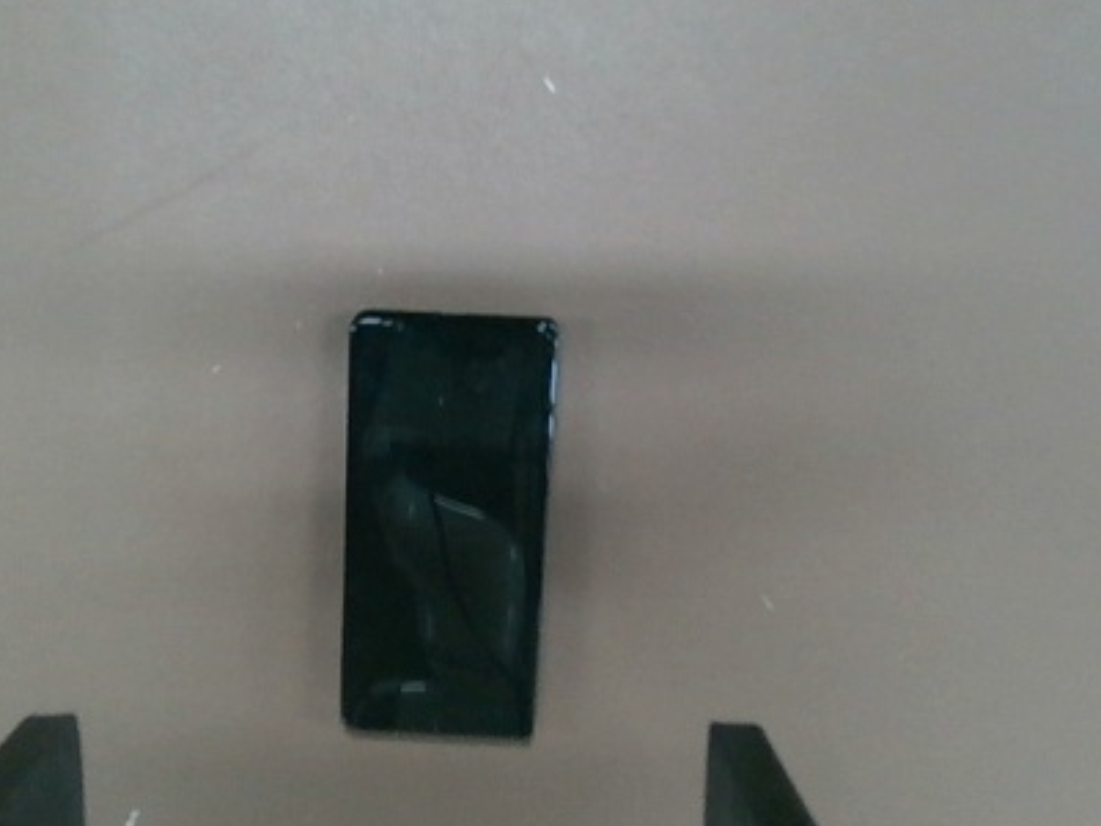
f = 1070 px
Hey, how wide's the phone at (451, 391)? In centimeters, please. 6.8 centimeters
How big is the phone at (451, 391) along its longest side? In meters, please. 0.154 meters
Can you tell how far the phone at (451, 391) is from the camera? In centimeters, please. 36.2 centimeters
